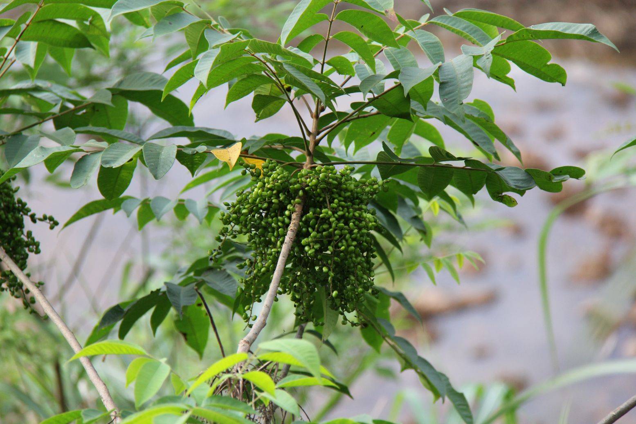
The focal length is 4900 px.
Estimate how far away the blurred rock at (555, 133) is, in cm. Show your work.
Opposite edges: (544, 138), (564, 128)
Real size: about 9.2 cm
Size in the image = sqrt((564 - 544)^2 + (138 - 128)^2) = 22 px
Depth = focal length * real size / size in the image = 4900 * 9.2 / 22 = 2049.1 cm
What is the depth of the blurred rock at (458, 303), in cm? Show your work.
Opposite edges: (414, 308), (494, 289)
Real size: about 31.4 cm
Size in the image = sqrt((494 - 414)^2 + (308 - 289)^2) = 82 px
Depth = focal length * real size / size in the image = 4900 * 31.4 / 82 = 1876.3 cm
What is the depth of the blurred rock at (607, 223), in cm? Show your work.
Opposite edges: (590, 208), (625, 236)
Real size: about 17.4 cm
Size in the image = sqrt((625 - 590)^2 + (236 - 208)^2) = 45 px
Depth = focal length * real size / size in the image = 4900 * 17.4 / 45 = 1894.7 cm
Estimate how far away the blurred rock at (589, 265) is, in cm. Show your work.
Opposite edges: (569, 280), (612, 260)
Real size: about 17.8 cm
Size in the image = sqrt((612 - 569)^2 + (280 - 260)^2) = 47 px
Depth = focal length * real size / size in the image = 4900 * 17.8 / 47 = 1855.7 cm
